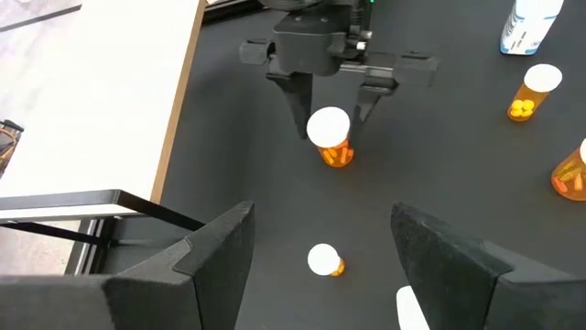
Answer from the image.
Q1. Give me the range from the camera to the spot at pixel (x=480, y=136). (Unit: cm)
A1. 32.5 centimetres or so.

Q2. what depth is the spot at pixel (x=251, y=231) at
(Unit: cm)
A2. It's 9.9 centimetres away.

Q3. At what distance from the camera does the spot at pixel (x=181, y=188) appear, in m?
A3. I'd estimate 0.417 metres.

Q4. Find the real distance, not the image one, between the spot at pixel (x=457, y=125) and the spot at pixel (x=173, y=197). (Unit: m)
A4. About 0.375 metres apart.

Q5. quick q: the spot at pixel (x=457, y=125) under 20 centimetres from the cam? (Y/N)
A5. N

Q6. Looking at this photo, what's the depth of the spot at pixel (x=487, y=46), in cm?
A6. The spot at pixel (x=487, y=46) sits about 36.4 centimetres away.

